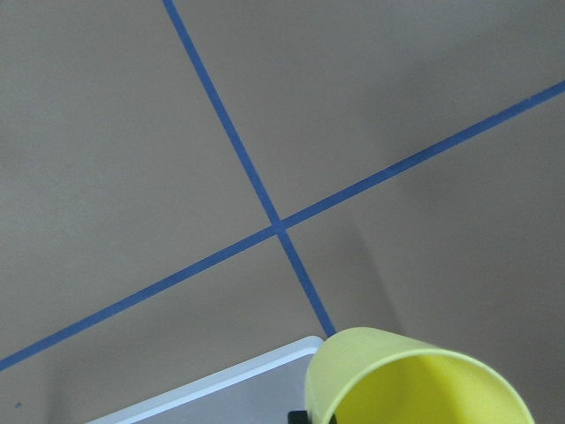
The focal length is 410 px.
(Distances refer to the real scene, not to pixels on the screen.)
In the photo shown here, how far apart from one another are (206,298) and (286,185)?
0.441 ft

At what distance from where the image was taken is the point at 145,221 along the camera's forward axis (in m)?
0.415

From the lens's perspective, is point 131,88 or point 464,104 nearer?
point 464,104

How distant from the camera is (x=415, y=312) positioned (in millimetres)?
377

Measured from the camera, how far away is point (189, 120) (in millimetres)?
420

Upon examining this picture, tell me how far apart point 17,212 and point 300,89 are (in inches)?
12.70

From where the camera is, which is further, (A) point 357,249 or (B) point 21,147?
(B) point 21,147

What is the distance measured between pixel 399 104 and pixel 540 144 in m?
0.134

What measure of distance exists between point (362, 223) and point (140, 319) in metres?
0.236

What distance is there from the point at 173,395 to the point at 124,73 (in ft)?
1.079

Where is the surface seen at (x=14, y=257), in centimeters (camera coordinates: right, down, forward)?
(-28.0, 4.5, 42.7)

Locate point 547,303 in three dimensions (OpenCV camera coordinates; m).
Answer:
(0.236, 0.079, 0.365)

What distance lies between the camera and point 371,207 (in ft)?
1.282

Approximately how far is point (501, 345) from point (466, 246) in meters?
0.092

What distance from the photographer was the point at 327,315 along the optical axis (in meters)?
0.386

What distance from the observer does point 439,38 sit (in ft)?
1.310

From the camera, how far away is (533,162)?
14.88 inches

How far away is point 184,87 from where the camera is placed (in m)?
0.424

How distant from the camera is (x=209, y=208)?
1.341ft

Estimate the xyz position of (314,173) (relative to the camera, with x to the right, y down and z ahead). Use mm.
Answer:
(31, -40, 400)

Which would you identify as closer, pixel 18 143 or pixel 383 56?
pixel 383 56
